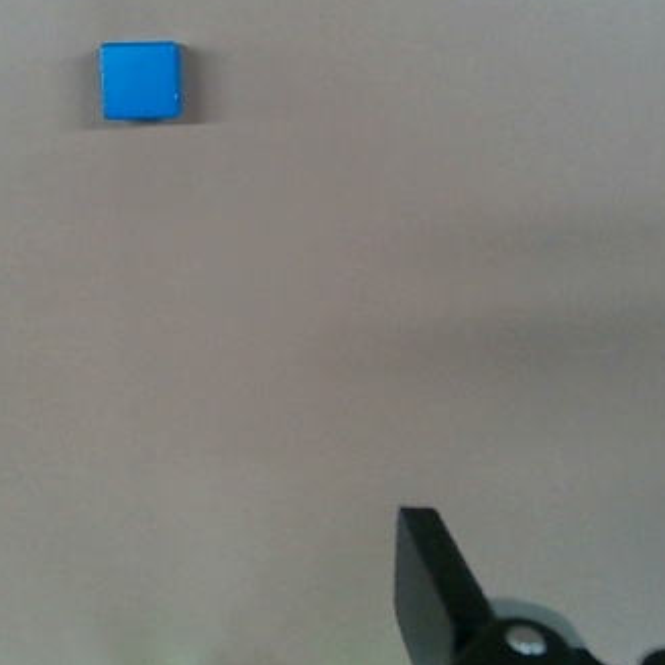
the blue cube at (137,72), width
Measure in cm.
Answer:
5.0 centimeters
